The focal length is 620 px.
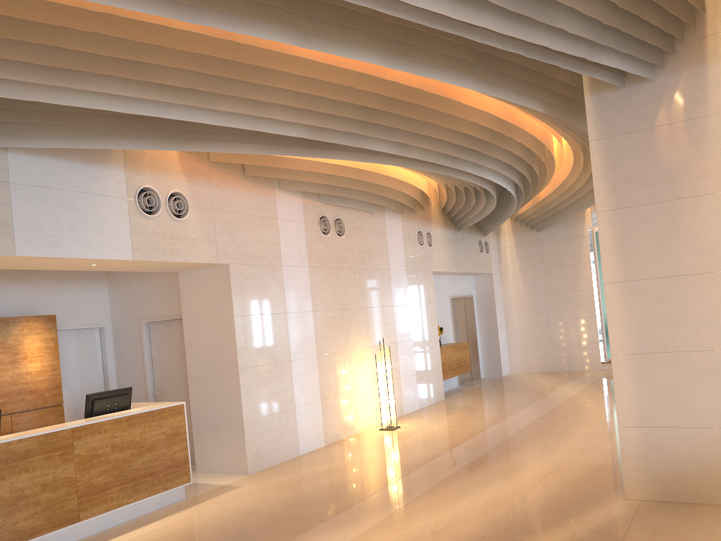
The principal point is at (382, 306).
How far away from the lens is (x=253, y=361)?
787cm

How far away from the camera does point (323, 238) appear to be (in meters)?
9.45

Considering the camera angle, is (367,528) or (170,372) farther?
(170,372)

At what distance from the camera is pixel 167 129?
575 centimetres

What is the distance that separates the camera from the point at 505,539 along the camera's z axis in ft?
15.6

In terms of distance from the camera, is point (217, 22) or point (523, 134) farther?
point (523, 134)

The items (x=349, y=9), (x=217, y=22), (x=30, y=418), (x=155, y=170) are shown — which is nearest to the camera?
(x=217, y=22)

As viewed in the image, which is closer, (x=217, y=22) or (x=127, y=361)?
(x=217, y=22)

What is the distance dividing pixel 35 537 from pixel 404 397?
6737 mm

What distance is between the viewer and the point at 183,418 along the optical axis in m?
6.84

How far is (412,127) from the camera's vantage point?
21.4ft

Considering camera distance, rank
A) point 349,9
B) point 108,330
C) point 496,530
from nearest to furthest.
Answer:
point 349,9 → point 496,530 → point 108,330

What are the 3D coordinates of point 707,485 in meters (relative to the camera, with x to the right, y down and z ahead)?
(2.65, 1.46, 5.08)

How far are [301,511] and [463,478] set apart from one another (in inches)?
68.8

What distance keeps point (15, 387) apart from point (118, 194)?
9.67 ft

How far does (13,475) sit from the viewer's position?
523cm

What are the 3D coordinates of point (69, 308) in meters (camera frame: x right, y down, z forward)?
(-4.30, 0.02, 8.59)

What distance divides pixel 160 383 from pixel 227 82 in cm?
510

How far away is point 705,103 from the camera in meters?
5.00

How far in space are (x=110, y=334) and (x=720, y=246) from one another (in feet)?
25.9

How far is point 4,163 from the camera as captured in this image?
5409 mm

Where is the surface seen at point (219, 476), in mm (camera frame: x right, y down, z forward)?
(-2013, 2101, 7720)

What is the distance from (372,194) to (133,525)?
6.29 meters
